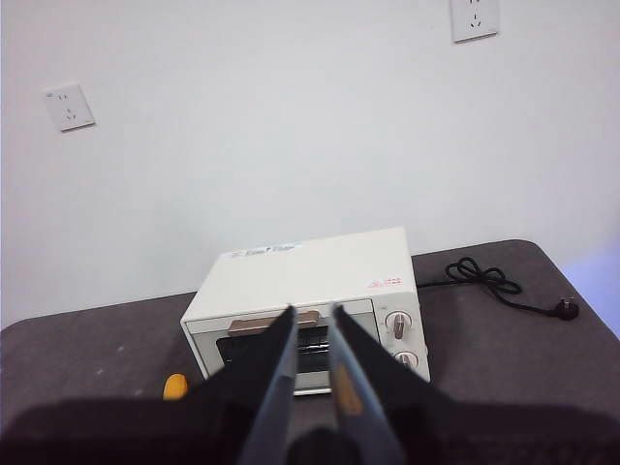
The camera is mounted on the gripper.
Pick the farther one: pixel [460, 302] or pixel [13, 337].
pixel [13, 337]
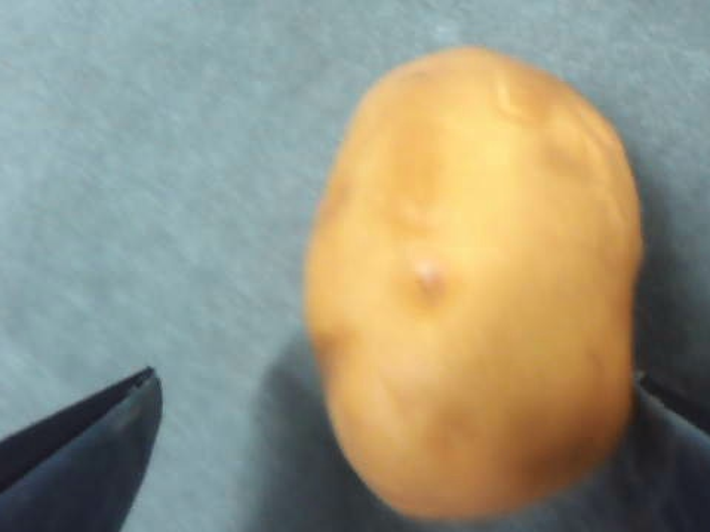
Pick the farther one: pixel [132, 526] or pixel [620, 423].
pixel [132, 526]
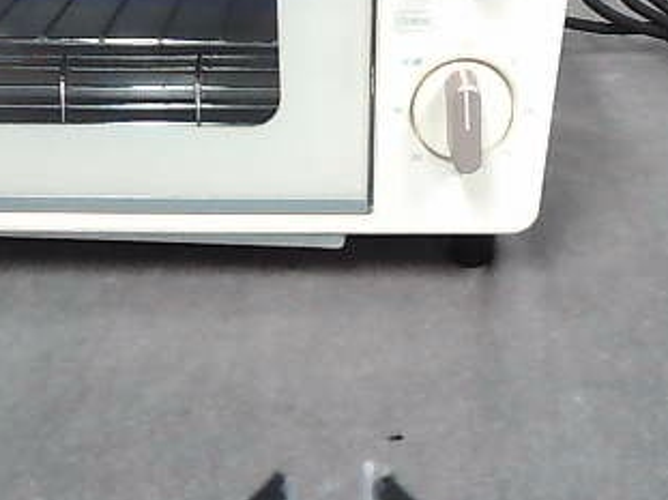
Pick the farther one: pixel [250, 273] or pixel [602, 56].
pixel [602, 56]
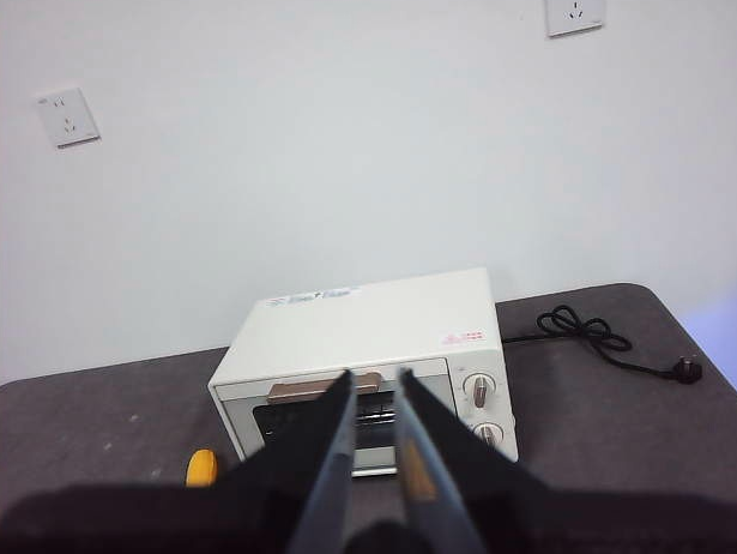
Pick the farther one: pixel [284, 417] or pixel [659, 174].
pixel [659, 174]
